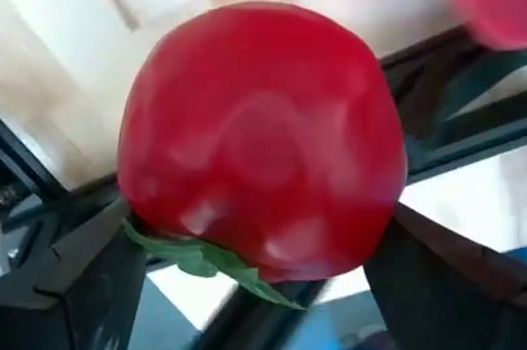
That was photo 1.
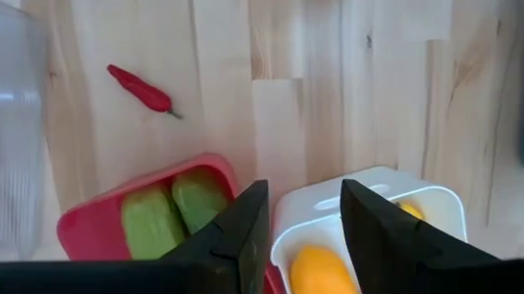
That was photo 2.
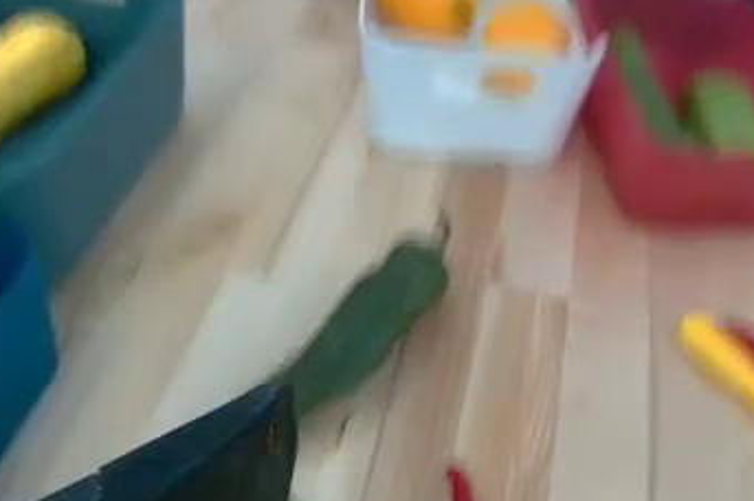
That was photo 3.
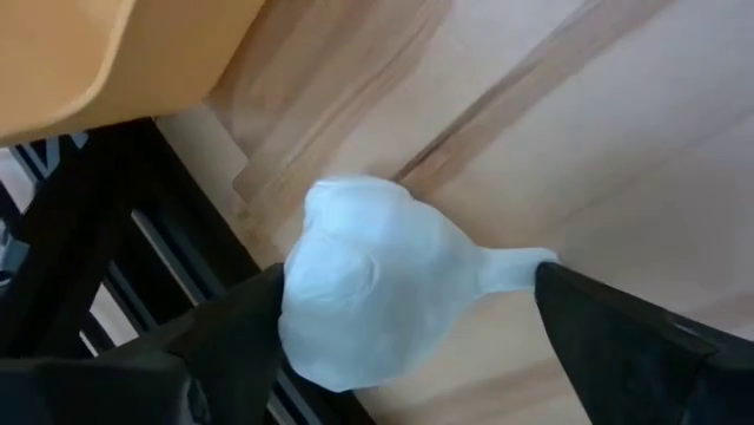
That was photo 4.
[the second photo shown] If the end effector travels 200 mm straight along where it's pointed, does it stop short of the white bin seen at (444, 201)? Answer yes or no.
no
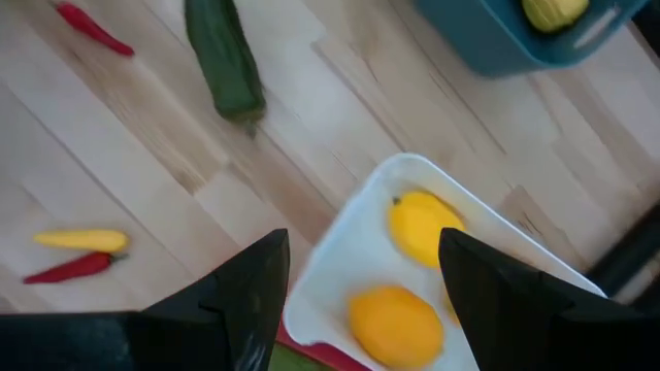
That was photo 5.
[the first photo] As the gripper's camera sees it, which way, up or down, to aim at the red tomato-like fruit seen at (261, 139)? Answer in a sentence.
To point straight at the red tomato-like fruit seen at (261, 139), the robot's hand shifts in its camera picture up.
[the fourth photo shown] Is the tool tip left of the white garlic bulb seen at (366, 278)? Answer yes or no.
no
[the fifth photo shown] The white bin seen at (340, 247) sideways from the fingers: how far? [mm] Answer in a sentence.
Taken left-right from the claw, the white bin seen at (340, 247) is located 7 mm left.
